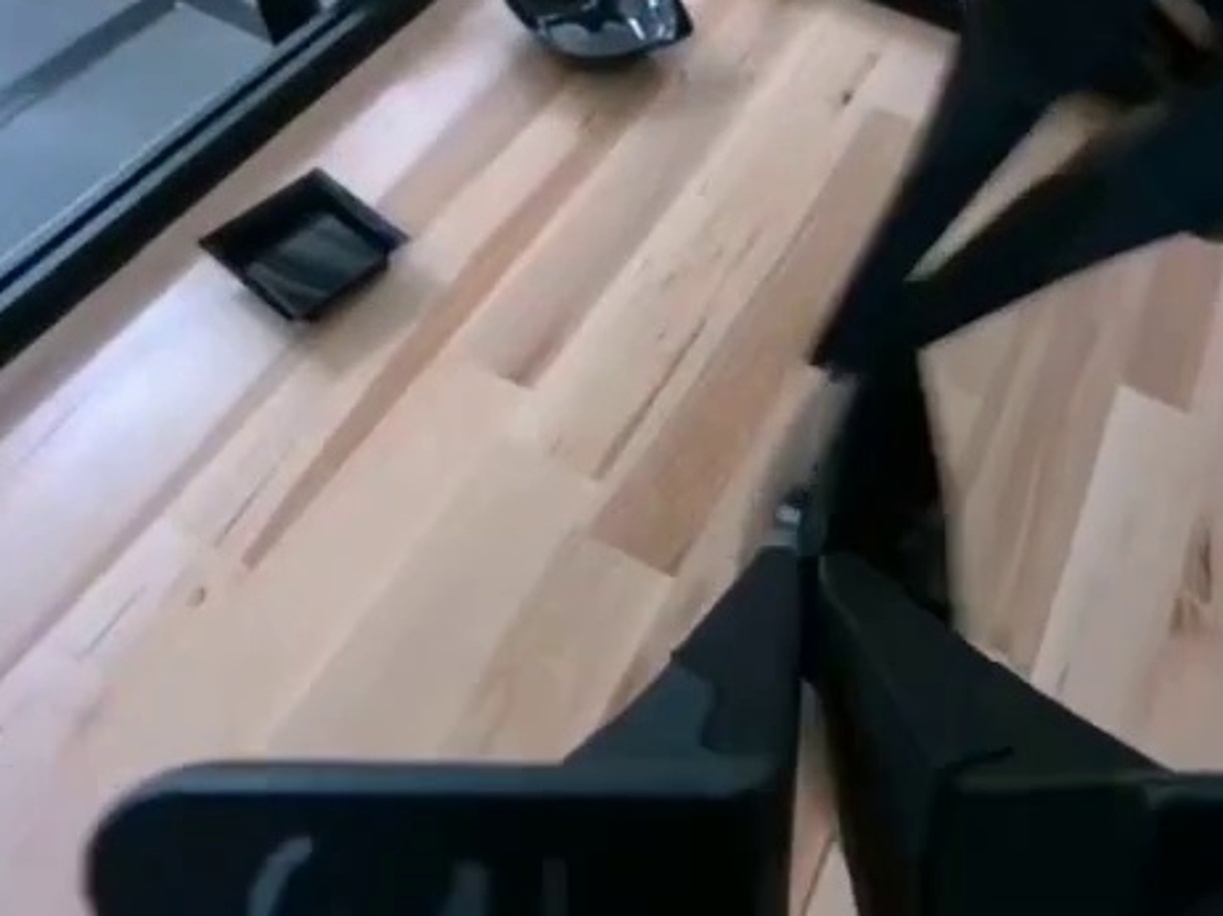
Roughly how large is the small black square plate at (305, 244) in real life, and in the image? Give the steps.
True size: about 6.1 cm
Edge pixels: (258, 295), (348, 191)
Apparent size = sqrt((348 - 258)^2 + (295 - 191)^2) = 138 px
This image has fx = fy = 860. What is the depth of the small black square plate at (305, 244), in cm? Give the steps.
Depth = focal length * true size / apparent size = 860 * 6.1 / 138 = 38.0 cm
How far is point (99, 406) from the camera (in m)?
0.331
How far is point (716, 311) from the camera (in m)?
0.383
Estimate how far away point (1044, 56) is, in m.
0.121
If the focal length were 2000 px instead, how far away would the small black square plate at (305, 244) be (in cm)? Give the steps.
Depth = focal length * true size / apparent size = 2000 * 6.1 / 138 = 88.4 cm
